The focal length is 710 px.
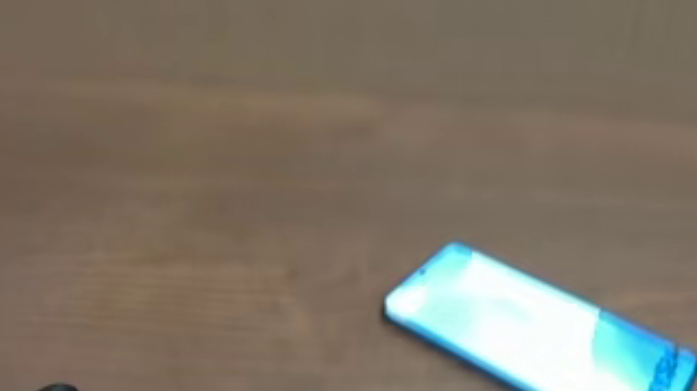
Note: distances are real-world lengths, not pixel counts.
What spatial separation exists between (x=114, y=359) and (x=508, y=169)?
0.303m

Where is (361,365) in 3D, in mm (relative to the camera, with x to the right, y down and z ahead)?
(8, 87, 368)

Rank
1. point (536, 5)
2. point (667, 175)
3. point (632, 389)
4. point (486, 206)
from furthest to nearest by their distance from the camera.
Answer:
point (536, 5) > point (667, 175) > point (486, 206) > point (632, 389)

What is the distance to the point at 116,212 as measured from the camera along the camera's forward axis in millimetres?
486

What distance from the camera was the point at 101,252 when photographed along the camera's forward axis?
1.474ft

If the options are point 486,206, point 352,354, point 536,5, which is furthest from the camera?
point 536,5

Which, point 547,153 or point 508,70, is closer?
point 547,153

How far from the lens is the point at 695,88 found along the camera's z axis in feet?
1.980

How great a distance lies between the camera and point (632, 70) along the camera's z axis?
60.4 centimetres

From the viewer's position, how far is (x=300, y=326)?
392 millimetres

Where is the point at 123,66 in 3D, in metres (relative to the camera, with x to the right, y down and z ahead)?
(-0.201, -0.118, 0.670)

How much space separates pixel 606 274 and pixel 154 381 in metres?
0.265

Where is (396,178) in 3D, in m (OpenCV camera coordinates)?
(0.037, -0.013, 0.523)

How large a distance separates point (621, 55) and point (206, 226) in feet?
1.251

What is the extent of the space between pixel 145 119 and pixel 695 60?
47.3 cm

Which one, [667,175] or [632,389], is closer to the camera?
[632,389]

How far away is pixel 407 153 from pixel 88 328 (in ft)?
0.857

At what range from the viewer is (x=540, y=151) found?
21.89 inches

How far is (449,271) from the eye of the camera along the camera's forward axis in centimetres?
41.4

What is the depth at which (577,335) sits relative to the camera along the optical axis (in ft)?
1.208

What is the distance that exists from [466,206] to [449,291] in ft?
0.349

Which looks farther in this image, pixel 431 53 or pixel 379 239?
pixel 431 53

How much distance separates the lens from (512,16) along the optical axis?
0.594 m
